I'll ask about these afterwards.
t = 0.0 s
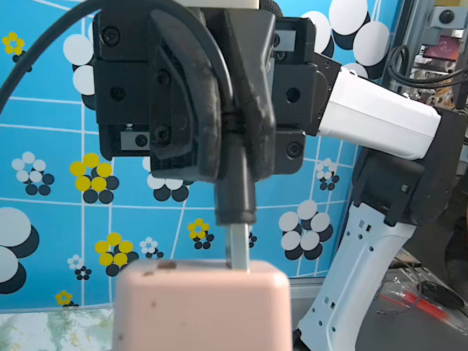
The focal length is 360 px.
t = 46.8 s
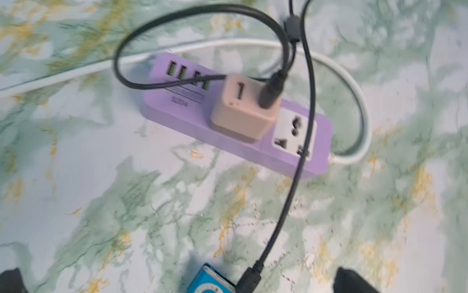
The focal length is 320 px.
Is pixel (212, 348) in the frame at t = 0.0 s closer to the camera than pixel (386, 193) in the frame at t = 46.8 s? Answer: Yes.
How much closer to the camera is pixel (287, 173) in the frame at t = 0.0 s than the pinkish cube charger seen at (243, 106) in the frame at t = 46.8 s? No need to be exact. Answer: 4 cm.
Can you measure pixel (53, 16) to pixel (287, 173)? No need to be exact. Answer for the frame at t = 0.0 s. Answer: 54 cm.
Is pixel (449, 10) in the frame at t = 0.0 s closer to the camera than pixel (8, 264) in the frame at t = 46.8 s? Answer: No.
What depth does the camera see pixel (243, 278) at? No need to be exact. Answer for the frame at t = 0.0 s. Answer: 9 cm.
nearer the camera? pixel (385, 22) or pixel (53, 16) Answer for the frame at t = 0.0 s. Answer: Pixel (53, 16).
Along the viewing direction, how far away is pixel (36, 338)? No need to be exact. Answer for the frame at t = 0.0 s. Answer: 60 cm.
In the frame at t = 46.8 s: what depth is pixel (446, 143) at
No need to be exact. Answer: 36 cm.
